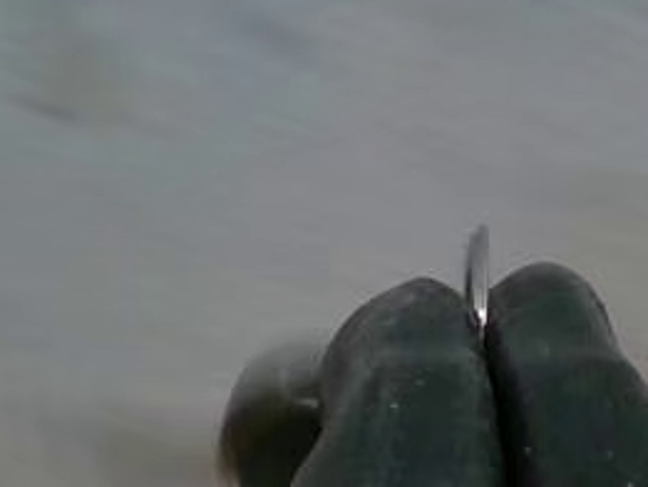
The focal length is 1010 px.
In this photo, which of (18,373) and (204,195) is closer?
(204,195)

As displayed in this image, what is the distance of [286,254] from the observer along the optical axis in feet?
0.830

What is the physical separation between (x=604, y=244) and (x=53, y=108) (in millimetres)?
139

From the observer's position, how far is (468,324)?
0.086 metres

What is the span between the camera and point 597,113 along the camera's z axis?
21.8 centimetres

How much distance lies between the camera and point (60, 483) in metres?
0.309

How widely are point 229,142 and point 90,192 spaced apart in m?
0.043

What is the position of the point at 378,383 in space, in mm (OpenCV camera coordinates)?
(4, 10, 72)

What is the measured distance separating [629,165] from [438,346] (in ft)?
0.513

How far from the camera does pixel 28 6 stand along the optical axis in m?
0.249

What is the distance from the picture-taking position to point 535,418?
0.070m

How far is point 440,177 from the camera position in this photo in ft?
0.766

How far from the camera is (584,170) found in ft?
0.731

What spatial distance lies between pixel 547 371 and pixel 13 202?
0.223 meters

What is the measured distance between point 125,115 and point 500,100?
0.093 metres

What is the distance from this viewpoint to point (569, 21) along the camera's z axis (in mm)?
212

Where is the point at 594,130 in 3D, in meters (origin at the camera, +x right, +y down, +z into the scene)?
(0.060, -0.025, 0.219)

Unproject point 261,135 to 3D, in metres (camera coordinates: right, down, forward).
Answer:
(-0.014, -0.026, 0.244)
